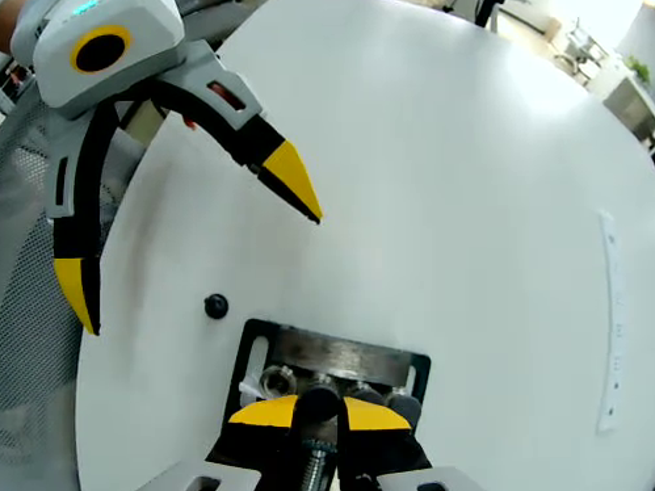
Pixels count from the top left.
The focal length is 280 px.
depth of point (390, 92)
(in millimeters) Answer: 282 mm
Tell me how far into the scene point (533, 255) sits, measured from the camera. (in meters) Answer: 0.226 m
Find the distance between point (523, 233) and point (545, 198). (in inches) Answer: 2.9 in
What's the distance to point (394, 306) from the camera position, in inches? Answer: 8.0 in
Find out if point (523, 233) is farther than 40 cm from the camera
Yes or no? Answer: No
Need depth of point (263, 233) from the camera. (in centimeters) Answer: 21.6 cm
